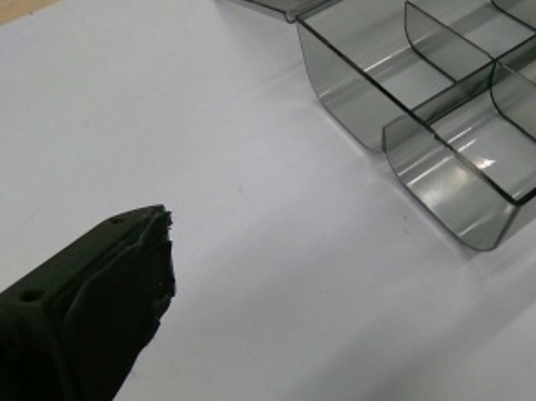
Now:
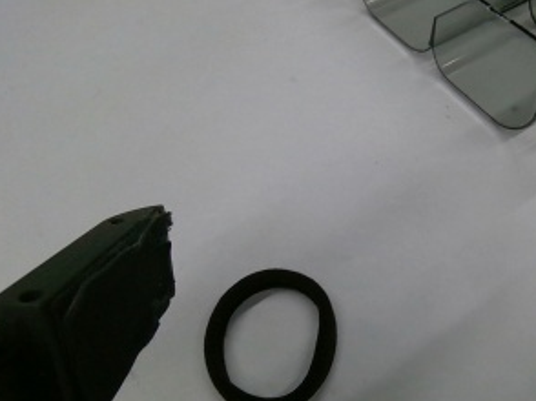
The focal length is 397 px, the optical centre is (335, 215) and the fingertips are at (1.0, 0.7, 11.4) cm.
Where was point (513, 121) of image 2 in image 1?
[476, 242]
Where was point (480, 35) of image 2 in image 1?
[427, 145]
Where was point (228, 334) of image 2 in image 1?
out of view
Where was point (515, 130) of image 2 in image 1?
[478, 251]
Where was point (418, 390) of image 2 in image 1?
out of view
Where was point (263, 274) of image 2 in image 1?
out of view
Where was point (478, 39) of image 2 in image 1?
[427, 150]
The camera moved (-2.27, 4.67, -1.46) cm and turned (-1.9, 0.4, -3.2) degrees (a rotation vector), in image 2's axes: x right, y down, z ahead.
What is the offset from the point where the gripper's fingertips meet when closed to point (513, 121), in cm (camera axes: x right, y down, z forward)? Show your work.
Same point in image 1: (476, 242)
Lens distortion: small
Without the rotation = (476, 242) rotated by (1.9, -0.4, 3.2) degrees = (471, 236)
Disparity in y = 236 - 121 = 115 px
Pixels from centre = 236 - 215 = 21 px
Depth = (focal length * move down - pixels from centre * move ahead) / disparity = (397 * 4.67 - 21 * (-1.46)) / 115 = (1853.99 - (-30.66)) / 115 = 1884.65 / 115 = 16.4 cm
Right of the camera = (x - centre x) * depth / focal length = (513 - 335) * 16.4 / 397 = 7.4 cm
Down from the camera = (y - centre y) * depth / focal length = (121 - 215) * 16.4 / 397 = -3.9 cm
From the fingertips = (right, down, depth) - fingertips = (7.4, -3.9, 16.4) - (1.0, 0.7, 11.4) = (6.4, -4.6, 5.0) cm
Between the fingers? no
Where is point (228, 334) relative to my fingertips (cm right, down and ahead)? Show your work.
Same point in image 1: out of view, so can't triangulate
Estimated depth ≈ 13.9 cm
Right of the camera = (x - centre x) * depth / focal length = (228 - 335) * 13.9 / 397 = -3.7 cm
Down from the camera = (y - centre y) * depth / focal length = (334 - 215) * 13.9 / 397 = 4.2 cm
From the fingertips = (right, down, depth) - fingertips = (-3.7, 4.2, 13.9) - (1.0, 0.7, 11.4) = (-4.7, 3.5, 2.5) cm
Between the fingers? no
